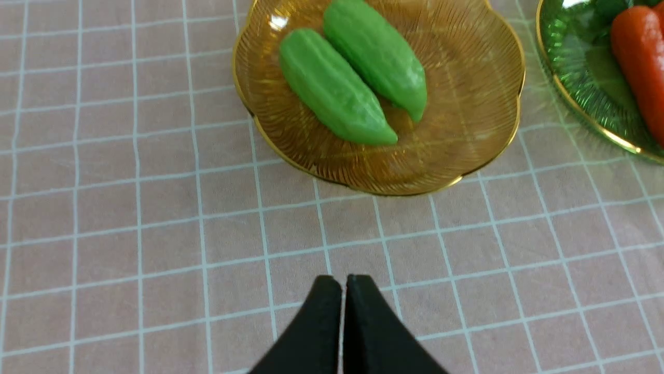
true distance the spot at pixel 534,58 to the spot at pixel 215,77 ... 307 mm.
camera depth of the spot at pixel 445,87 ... 438 mm.
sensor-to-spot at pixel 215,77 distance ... 426 mm.
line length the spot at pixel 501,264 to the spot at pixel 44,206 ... 368 mm.
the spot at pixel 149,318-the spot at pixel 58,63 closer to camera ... The spot at pixel 149,318.
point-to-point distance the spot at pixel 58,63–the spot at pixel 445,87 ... 351 mm.
